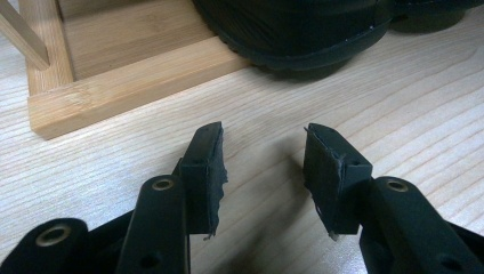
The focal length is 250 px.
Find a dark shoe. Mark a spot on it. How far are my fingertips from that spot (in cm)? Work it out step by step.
Where the fingertips would meet: pixel (263, 153), depth ≈ 11.4 cm
Dark shoe: pixel (292, 34), depth ≈ 10.1 cm
Ahead = object depth − fingertip depth = 10.1 − 11.4 = -1.3 cm
Right of the fingertips ≈ 1.1 cm
Down from the fingertips ≈ -4.9 cm
Distance = √(ahead² + right² + down²) = √((-1.3)² + 1.1² + (-4.9)²) = 5.2 cm
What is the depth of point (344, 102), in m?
0.13
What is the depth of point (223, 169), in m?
0.10
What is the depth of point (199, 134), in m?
0.09
